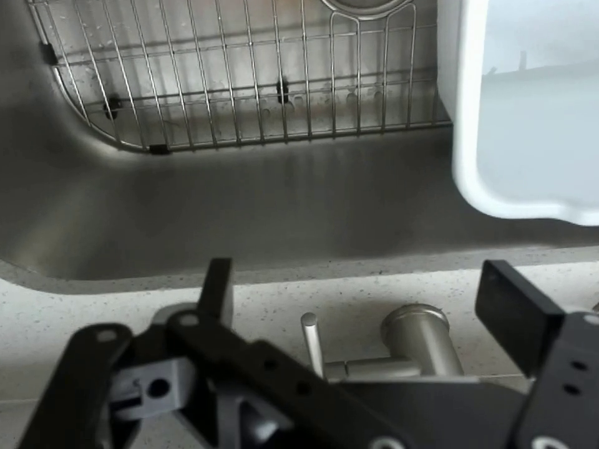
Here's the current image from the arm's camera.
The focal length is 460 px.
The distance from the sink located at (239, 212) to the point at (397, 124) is 213 mm.
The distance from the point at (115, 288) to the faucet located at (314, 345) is 173 mm.
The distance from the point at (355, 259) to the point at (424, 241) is 60 mm.
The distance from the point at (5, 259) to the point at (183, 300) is 144 mm.
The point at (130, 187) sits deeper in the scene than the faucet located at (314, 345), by 197 mm.
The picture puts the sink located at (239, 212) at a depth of 431 mm.
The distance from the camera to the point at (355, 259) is 370 mm.
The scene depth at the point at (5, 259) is 344 mm.
